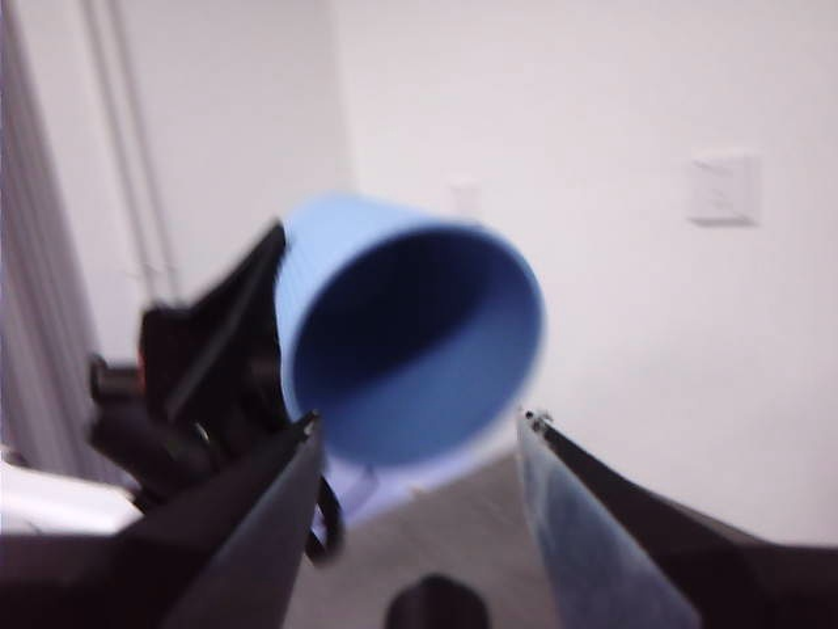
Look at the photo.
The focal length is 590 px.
Q: How far does the arm still need to advance before the fingertips are even with the light blue ribbed cup?
A: 14.6cm
Q: lateral delta fingertips to the light blue ribbed cup
A: Left 0.9cm
